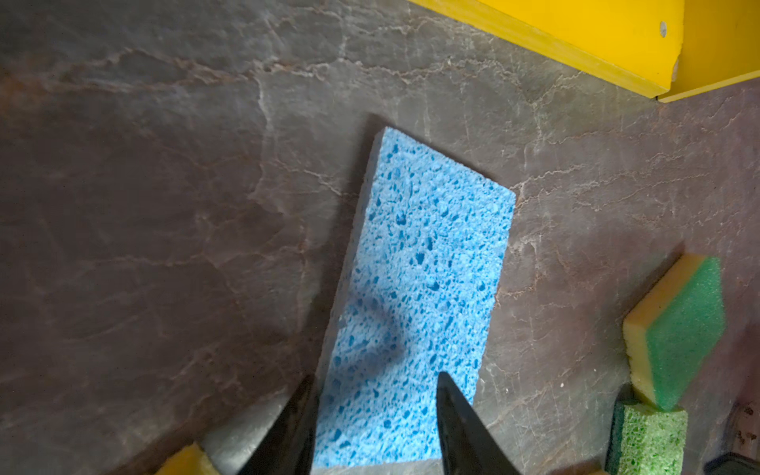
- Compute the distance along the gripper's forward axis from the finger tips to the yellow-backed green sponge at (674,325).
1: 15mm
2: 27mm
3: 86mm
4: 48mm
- 3: 86mm
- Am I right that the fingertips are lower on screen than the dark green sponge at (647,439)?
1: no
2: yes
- 1: no
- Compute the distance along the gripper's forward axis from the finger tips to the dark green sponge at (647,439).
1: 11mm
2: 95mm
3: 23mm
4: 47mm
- 4: 47mm
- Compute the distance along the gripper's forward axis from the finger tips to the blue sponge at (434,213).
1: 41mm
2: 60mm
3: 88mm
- 1: 41mm
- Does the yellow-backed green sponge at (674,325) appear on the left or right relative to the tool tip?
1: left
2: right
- 2: right
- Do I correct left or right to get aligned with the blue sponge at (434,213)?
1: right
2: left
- 1: right
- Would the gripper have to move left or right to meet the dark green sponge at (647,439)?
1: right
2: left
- 1: right
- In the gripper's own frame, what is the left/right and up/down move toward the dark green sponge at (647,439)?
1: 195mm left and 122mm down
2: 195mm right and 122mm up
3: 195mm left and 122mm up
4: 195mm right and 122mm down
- 4: 195mm right and 122mm down
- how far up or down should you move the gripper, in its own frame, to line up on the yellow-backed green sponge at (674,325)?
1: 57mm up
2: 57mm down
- 2: 57mm down
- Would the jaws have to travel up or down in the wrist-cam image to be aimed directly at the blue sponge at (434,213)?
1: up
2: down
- 1: up
